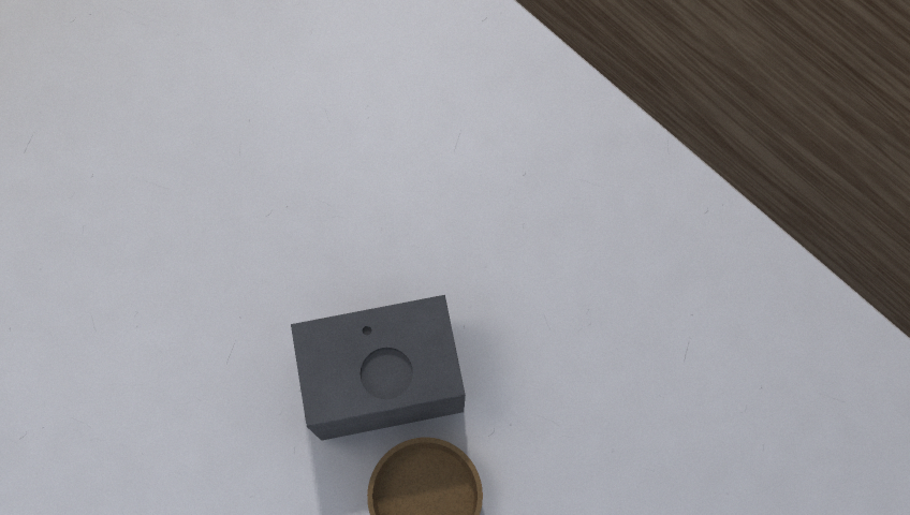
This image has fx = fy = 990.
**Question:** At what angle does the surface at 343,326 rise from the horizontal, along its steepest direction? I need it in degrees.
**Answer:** 0 degrees

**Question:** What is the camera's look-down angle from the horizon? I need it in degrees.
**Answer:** 73 degrees

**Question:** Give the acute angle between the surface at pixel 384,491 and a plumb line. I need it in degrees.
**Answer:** 89 degrees

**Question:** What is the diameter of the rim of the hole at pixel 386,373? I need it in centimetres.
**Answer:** 3.1 centimetres

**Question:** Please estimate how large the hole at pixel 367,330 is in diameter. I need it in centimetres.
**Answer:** 0.6 centimetres

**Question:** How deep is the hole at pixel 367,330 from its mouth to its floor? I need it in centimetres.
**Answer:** 0.3 centimetres

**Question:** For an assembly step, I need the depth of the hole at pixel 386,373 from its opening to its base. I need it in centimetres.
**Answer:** 0.5 centimetres

